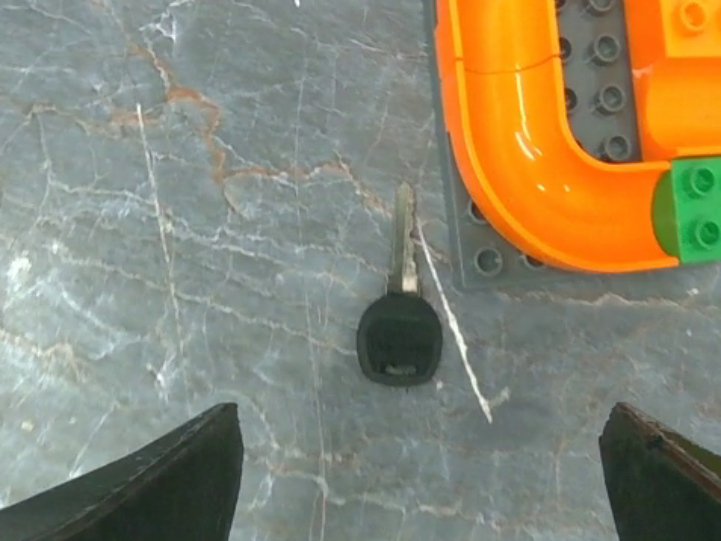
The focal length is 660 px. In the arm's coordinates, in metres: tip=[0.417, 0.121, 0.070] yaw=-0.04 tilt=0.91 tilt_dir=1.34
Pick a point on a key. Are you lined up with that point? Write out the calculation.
Key: at (398, 331)
Spot straight below the gripper: (379, 394)
Offset right in the picture ≈ 0.005 m
Offset up in the picture ≈ 0.020 m
Picture right, in the arm's axes = (cos(yaw), sin(yaw)) = (cos(-0.04), sin(-0.04)) = (0.999, -0.040)
Picture up, in the arm's axes = (-sin(yaw), cos(yaw)) = (0.040, 0.999)
Move = offset right × picture right + offset up × picture up = 0.005 × (0.999, -0.040) + 0.020 × (0.040, 0.999) = (0.006, 0.020) m
New position = tip + move = (0.417, 0.121) + (0.006, 0.020) = (0.423, 0.141) m
Distance to move = √(0.006² + 0.020²) = 0.021 m
Lined up (within 0.02 m)? 0.021 ≥ 0.02, so no
